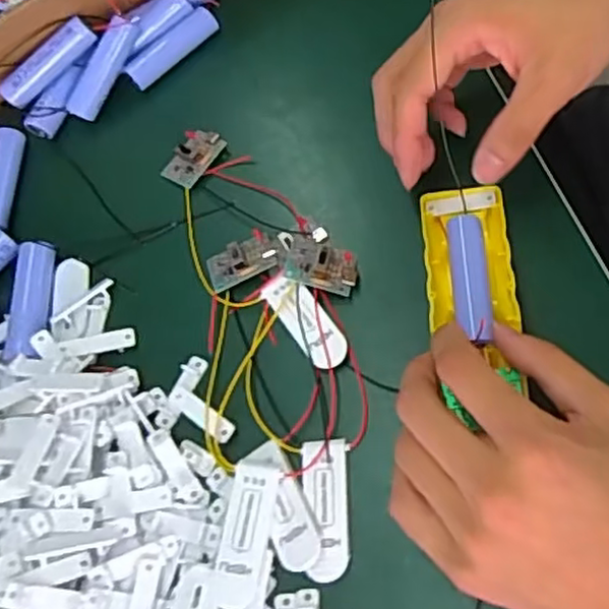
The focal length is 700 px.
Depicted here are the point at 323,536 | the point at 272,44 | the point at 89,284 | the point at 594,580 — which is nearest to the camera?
the point at 594,580

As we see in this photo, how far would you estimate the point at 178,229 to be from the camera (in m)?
0.404

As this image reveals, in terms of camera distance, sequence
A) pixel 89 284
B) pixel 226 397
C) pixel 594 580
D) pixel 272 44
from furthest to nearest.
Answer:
pixel 272 44
pixel 89 284
pixel 226 397
pixel 594 580

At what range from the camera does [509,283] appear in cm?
32.6

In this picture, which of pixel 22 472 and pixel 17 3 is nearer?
pixel 22 472

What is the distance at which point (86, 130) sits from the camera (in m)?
0.442

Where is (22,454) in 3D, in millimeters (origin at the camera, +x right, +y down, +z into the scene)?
(-125, 65, 350)

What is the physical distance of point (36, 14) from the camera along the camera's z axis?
0.411m

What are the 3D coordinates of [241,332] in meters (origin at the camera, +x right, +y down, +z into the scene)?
(-0.030, 0.013, 0.368)

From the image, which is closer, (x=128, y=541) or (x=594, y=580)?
(x=594, y=580)

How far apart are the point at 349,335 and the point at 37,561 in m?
0.163

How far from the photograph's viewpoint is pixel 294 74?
0.428 meters

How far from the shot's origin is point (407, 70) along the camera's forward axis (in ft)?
1.029

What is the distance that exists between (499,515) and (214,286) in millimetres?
196

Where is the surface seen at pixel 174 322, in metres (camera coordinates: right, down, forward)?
(-0.066, 0.007, 0.382)

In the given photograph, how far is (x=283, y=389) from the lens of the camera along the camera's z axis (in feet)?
1.151

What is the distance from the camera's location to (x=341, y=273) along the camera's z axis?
1.188 ft

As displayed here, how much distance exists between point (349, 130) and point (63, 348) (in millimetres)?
192

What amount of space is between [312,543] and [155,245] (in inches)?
7.14

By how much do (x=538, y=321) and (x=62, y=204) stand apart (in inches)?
10.99

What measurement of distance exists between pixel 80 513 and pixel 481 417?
0.611 ft

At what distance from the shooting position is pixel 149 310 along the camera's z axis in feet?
1.272
